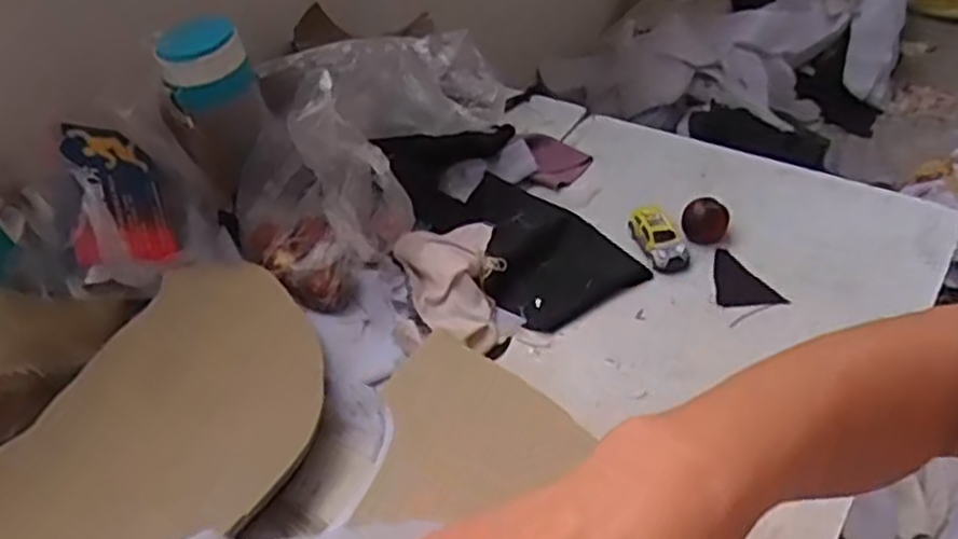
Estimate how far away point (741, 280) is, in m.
0.591
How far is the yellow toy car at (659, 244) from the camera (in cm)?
61.4
